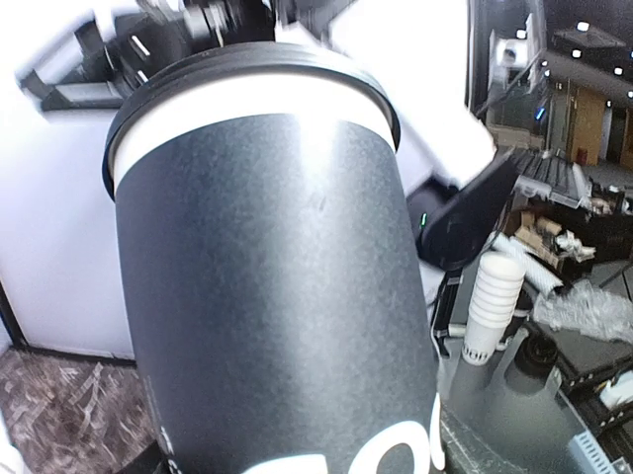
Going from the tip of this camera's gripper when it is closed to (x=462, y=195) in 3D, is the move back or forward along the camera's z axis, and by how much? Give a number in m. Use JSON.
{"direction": "forward", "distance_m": 0.181}

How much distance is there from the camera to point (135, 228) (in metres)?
0.067

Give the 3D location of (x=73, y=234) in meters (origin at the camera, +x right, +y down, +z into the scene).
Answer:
(-0.455, -0.008, 0.551)

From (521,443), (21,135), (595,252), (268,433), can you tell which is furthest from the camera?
(595,252)

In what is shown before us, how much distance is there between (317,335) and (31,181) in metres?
0.715

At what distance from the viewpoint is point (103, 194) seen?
20.63 inches

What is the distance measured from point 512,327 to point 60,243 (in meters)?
0.933

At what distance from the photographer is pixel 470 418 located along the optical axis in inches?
18.68

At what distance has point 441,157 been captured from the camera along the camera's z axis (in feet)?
0.894

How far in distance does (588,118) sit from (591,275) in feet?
10.361

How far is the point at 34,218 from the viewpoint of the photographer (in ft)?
1.750

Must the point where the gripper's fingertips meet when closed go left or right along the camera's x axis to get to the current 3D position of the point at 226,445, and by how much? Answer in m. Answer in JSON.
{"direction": "left", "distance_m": 0.017}

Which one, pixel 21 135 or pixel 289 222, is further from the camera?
pixel 21 135

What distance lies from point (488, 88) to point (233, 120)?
561mm

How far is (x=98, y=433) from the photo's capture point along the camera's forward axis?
1.383ft

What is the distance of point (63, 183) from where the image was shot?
20.10 inches

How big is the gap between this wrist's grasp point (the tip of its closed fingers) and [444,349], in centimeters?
63.8

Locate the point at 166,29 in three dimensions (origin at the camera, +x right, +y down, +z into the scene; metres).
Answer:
(-0.075, -0.112, 0.146)

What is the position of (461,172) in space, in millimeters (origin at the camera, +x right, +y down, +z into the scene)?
(135, -58, 275)

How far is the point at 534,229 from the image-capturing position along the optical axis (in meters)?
2.841

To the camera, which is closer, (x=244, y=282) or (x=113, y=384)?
(x=244, y=282)

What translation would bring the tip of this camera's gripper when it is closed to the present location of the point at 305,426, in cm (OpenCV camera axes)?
(-0.3, -2.3, -4.2)

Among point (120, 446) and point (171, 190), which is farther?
point (120, 446)

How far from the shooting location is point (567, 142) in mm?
4233

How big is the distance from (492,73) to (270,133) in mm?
563

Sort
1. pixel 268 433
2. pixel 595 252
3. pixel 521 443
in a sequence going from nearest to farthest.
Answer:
pixel 268 433 → pixel 521 443 → pixel 595 252

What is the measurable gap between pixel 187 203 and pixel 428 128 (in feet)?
0.830
